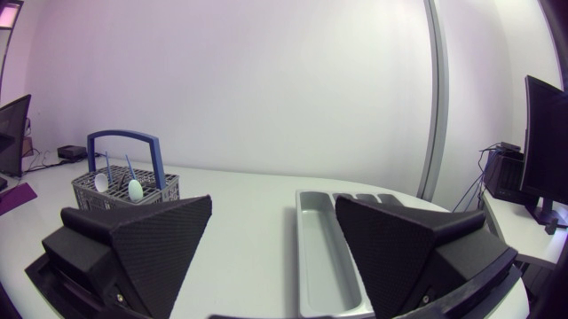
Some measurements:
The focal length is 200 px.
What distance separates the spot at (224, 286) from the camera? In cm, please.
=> Around 24.7 cm.
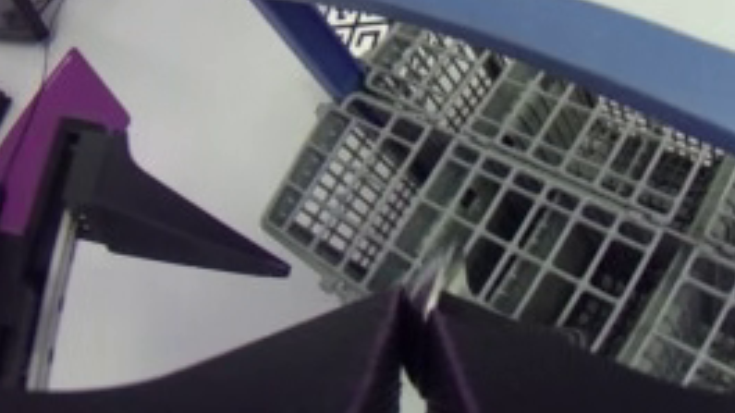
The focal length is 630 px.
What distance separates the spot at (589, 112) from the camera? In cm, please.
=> Around 21.9 cm.
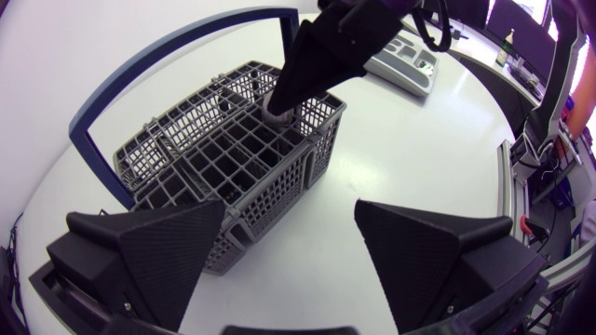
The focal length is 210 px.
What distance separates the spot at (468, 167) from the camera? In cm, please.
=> Around 29.6 cm.
